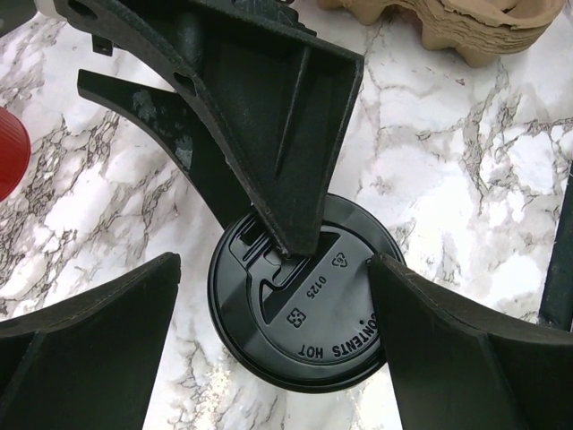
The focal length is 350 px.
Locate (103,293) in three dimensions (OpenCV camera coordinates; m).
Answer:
(-0.053, 0.021, 0.099)

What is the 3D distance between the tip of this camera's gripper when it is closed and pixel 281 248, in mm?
8

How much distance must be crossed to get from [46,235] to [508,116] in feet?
1.316

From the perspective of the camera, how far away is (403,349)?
111mm

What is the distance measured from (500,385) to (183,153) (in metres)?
0.183

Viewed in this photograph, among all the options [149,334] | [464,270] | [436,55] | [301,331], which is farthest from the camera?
[436,55]

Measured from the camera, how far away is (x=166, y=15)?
0.107m

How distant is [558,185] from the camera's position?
0.288 m

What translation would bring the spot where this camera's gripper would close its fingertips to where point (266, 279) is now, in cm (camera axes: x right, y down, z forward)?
(-0.3, 0.7, 0.2)

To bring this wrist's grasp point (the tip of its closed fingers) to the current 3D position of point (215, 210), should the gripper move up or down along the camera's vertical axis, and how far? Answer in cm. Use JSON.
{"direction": "up", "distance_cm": 2.4}

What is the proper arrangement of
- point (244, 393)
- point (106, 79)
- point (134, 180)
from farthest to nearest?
point (134, 180) → point (244, 393) → point (106, 79)

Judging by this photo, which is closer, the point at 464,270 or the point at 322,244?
the point at 322,244

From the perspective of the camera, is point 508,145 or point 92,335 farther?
point 508,145

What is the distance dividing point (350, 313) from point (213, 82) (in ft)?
0.346

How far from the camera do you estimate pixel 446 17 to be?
0.267m

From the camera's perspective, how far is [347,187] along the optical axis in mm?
287

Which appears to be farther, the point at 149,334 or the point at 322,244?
the point at 322,244

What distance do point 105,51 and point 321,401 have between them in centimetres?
24.8

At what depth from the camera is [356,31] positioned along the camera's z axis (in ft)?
1.095

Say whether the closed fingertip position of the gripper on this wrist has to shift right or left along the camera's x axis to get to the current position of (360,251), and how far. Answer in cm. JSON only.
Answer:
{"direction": "right", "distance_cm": 3.8}

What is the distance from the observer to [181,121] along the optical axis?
199mm

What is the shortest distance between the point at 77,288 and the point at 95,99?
14.9 centimetres

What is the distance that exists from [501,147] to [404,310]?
0.836 ft

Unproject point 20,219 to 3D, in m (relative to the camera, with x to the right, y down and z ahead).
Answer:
(-0.216, 0.000, 0.278)

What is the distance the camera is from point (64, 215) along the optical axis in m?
0.279

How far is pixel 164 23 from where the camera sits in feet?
0.357

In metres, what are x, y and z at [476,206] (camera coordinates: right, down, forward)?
(0.153, -0.010, 0.283)
